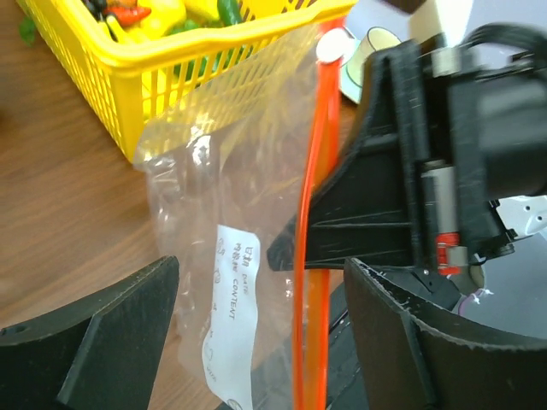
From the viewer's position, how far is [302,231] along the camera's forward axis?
0.561ft

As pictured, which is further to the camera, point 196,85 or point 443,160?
point 196,85

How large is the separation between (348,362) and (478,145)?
0.407 m

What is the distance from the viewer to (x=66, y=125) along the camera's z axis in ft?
1.484

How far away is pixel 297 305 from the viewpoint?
180mm

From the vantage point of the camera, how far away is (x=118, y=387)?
9.0 cm

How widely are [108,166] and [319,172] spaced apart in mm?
379

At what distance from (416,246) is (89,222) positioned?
39.9 centimetres

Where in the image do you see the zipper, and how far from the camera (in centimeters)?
[302,213], 16.8 centimeters

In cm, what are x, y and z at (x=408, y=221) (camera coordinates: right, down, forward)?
(6.0, 0.6, 15.2)

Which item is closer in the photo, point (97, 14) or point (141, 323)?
point (141, 323)

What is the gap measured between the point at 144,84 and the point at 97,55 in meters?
0.077

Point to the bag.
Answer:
[214,196]

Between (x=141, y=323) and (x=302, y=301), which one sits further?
(x=302, y=301)

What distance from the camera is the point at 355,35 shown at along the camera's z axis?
828 mm

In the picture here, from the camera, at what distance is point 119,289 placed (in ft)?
0.325

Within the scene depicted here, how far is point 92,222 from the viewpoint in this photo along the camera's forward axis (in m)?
0.416

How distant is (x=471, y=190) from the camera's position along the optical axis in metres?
0.131

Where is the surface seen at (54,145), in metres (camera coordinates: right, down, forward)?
(-0.297, -0.082, 0.436)
